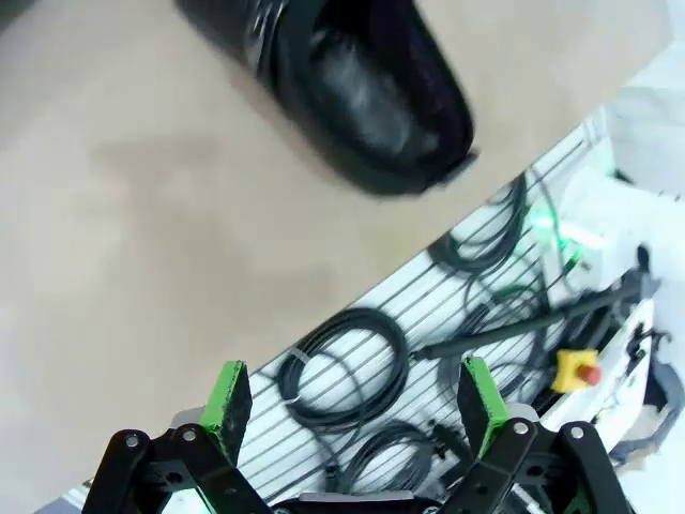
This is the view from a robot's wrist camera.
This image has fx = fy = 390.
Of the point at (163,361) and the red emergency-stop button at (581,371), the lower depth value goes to the point at (163,361).
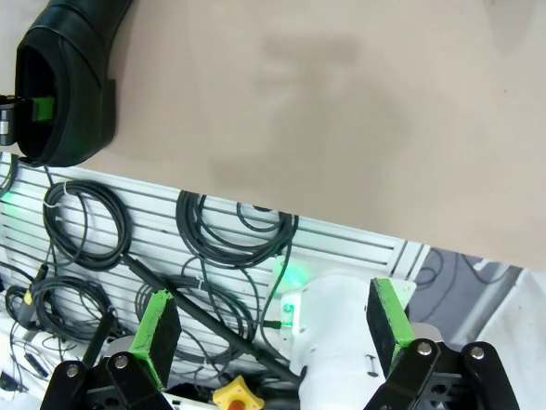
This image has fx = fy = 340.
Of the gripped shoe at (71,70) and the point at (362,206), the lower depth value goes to the gripped shoe at (71,70).
